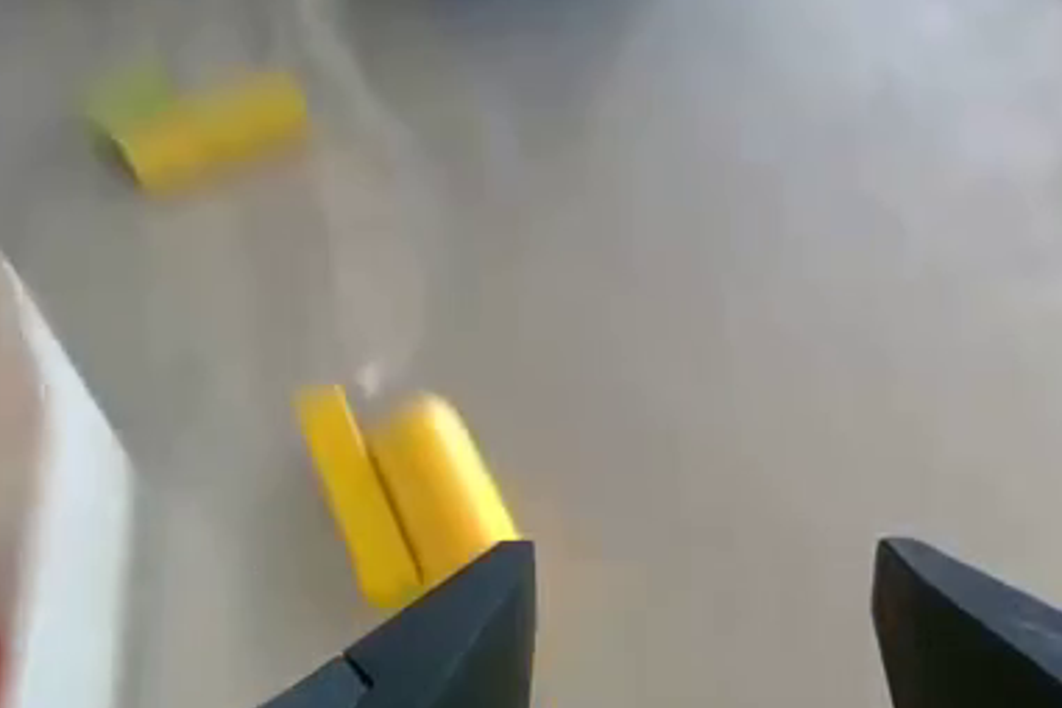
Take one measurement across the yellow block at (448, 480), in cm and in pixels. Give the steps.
Physical span ~ 2.8 cm
Endpoints: (393, 506), (482, 465)
Span in the image = sqrt((482 - 393)**2 + (506 - 465)**2) = 98 px
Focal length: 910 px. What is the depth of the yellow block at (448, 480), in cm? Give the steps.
Distance from the camera = focal length * physical span / span in the image = 910 * 2.8 / 98 = 26.0 cm
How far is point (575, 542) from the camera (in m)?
0.279
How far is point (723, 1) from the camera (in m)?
0.436
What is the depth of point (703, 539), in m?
0.279
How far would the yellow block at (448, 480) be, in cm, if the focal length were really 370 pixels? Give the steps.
Distance from the camera = focal length * physical span / span in the image = 370 * 2.8 / 98 = 10.6 cm
